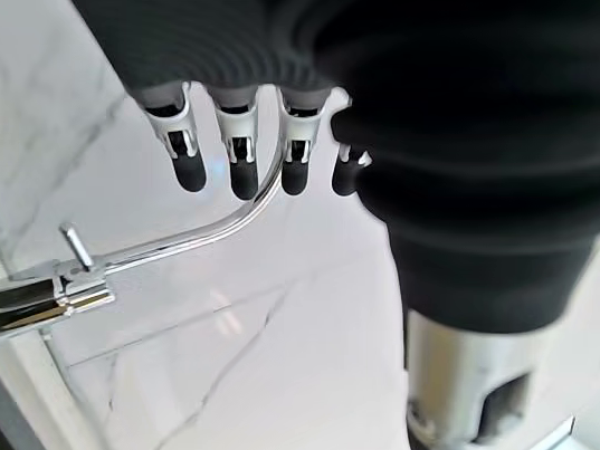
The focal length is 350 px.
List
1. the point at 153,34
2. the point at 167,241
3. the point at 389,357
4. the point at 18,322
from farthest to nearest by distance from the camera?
the point at 389,357 → the point at 167,241 → the point at 18,322 → the point at 153,34

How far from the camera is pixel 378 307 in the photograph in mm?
638

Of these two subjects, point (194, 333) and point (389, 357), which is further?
point (389, 357)

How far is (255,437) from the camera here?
57.1 cm

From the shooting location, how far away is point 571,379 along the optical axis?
1014 mm

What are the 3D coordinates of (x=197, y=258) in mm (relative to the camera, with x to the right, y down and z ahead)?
(-142, 46, 471)

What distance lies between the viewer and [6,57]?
35.3cm

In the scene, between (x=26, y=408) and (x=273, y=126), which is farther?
(x=273, y=126)

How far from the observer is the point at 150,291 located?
1.480ft

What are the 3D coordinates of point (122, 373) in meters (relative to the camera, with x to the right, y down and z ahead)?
(-0.243, 0.203, 0.453)

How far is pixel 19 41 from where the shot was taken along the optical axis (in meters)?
0.356

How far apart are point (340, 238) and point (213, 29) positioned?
20.17 inches

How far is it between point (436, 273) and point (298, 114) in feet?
0.291

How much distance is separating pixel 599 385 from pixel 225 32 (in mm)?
1549

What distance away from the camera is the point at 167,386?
0.485 meters

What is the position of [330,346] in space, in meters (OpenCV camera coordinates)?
(0.052, 0.218, 0.606)

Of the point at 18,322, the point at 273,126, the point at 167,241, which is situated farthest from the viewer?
the point at 273,126

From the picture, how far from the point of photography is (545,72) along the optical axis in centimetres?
4.8

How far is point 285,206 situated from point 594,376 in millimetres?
1217

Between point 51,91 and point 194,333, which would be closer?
point 51,91

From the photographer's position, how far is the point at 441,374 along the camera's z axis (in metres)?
0.072

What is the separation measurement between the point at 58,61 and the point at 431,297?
448 millimetres

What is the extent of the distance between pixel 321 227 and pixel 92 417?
41.6 cm
